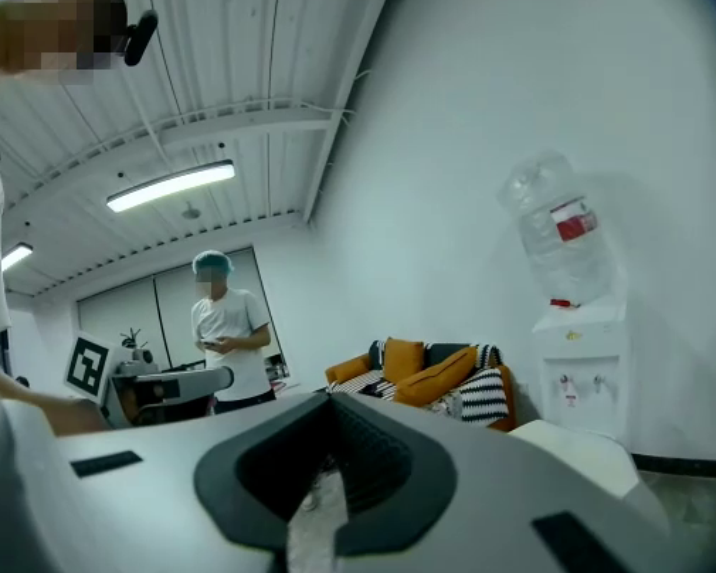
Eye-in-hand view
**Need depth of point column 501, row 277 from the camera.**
approximately 992 millimeters

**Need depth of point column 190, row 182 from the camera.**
approximately 1358 millimeters

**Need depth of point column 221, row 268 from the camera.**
approximately 1090 millimeters

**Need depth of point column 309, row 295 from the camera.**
approximately 3190 millimeters

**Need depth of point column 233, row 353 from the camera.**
approximately 1004 millimeters

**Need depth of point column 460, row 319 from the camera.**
approximately 1310 millimeters

